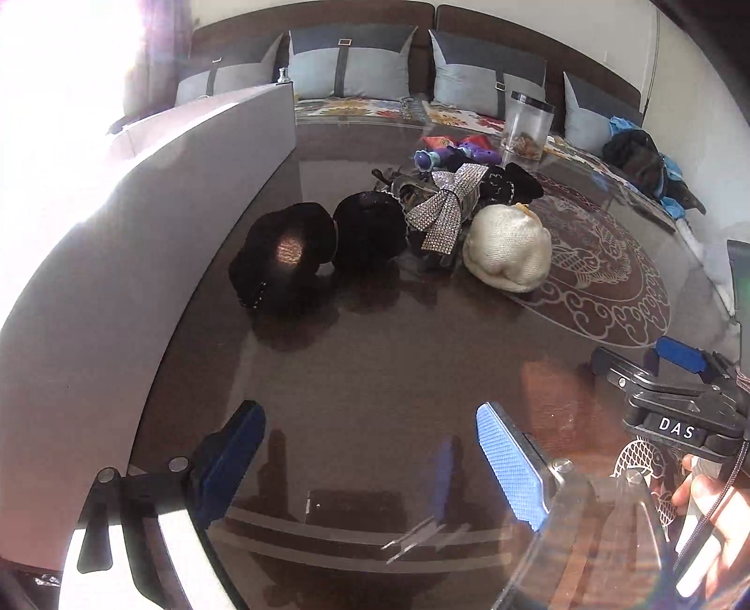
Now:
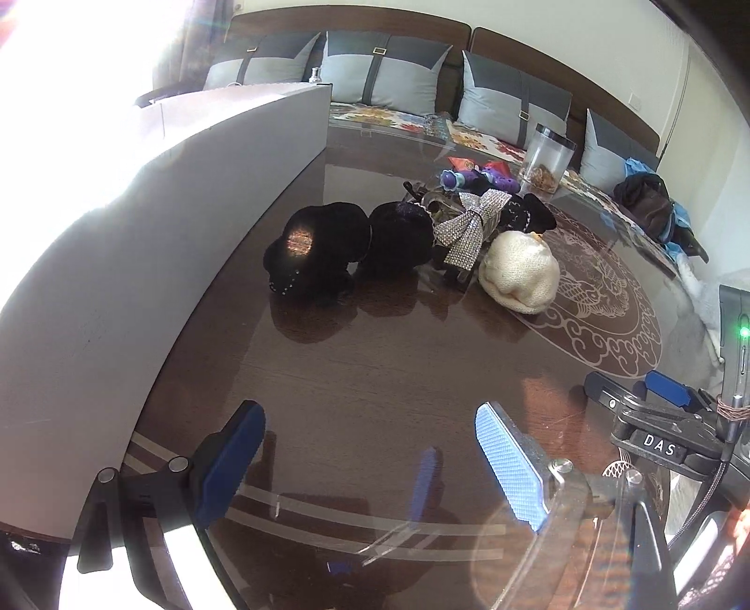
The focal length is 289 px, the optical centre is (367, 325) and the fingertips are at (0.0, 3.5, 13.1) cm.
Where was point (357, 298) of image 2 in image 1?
[338, 297]
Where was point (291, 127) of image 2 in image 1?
[255, 132]
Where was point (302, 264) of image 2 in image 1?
[268, 274]
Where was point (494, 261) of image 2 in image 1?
[477, 240]
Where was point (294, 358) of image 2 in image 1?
[284, 368]
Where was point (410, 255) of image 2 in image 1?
[383, 245]
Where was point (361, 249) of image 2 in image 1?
[329, 248]
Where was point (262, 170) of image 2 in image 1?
[230, 181]
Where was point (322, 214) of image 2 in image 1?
[282, 219]
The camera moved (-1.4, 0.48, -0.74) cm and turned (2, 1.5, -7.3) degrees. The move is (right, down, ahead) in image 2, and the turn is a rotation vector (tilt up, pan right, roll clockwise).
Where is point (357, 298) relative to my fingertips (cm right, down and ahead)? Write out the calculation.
Match in image 1: (338, 297)
Lens distortion: small
With the camera's turn undone = (338, 297) rotated by (-2, -1.5, 7.3) degrees = (334, 303)
Shift in x = 334 - 357 = -23 px
Pixels from centre = 334 - 367 = -33 px
Depth = (focal length * move right - pixels from centre * move ahead) / shift = (289 * (-1.4) - (-33) * (-0.74)) / (-23) = (-404.6 - 24.42) / (-23) = -429.02 / (-23) = 18.7 cm
Right of the camera = (x - centre x) * depth / focal length = (357 - 367) * 18.7 / 289 = -0.6 cm
Down from the camera = (y - centre y) * depth / focal length = (298 - 325) * 18.7 / 289 = -1.7 cm
Offset = (right, down, depth) - fingertips = (-0.6, -1.7, 18.7) - (0.0, 3.5, 13.1) = (-0.6, -5.2, 5.6) cm
Between the fingers? no
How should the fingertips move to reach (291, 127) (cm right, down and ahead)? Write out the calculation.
Match in image 1: (255, 132)
Lens distortion: too large to triangulate
Depth by eye: about 22.4 cm
Right of the camera: about -7.3 cm
Down from the camera: about -19.0 cm
Offset = (right, down, depth) - fingertips = (-7.3, -19.0, 22.4) - (0.0, 3.5, 13.1) = (-7.3, -22.5, 9.3) cm
Between the fingers? no
